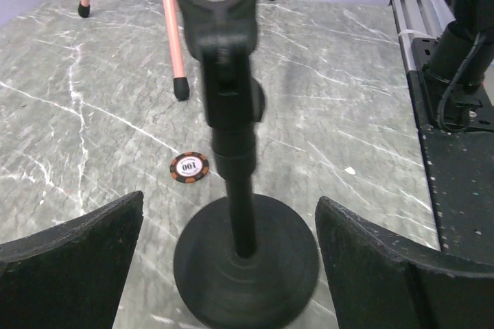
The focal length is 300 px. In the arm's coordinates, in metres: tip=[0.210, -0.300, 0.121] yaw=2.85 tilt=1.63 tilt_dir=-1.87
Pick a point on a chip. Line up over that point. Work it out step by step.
Chip: at (189, 164)
Spot straight below the gripper: (240, 276)
Offset right in the picture ≈ -0.053 m
Offset up in the picture ≈ 0.120 m
Picture right, in the arm's axes = (cos(yaw), sin(yaw)) = (cos(2.85), sin(2.85)) = (-0.958, 0.287)
Picture up, in the arm's axes = (-sin(yaw), cos(yaw)) = (-0.287, -0.958)
Move = offset right * picture right + offset up * picture up = -0.053 * (-0.958, 0.287) + 0.120 * (-0.287, -0.958) = (0.016, -0.130) m
Target = tip + move = (0.210, -0.300) + (0.016, -0.130) = (0.226, -0.430) m
Distance to move = sqrt(0.016^2 + (-0.130)^2) = 0.131 m
Lined up before the move (within 0.02 m)? 0.131 >= 0.02, so no
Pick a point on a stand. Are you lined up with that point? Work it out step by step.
Stand: at (246, 265)
Spot straight below the gripper: (240, 276)
Offset right in the picture ≈ 0.005 m
Offset up in the picture ≈ 0.008 m
Picture right, in the arm's axes = (cos(yaw), sin(yaw)) = (cos(2.85), sin(2.85)) = (-0.958, 0.287)
Picture up, in the arm's axes = (-sin(yaw), cos(yaw)) = (-0.287, -0.958)
Move = offset right * picture right + offset up * picture up = 0.005 * (-0.958, 0.287) + 0.008 * (-0.287, -0.958) = (-0.007, -0.006) m
Target = tip + move = (0.210, -0.300) + (-0.007, -0.006) = (0.203, -0.306) m
Distance to move = sqrt((-0.007)^2 + (-0.006)^2) = 0.009 m
Lined up (within 0.02 m)? 0.009 < 0.02, so yes
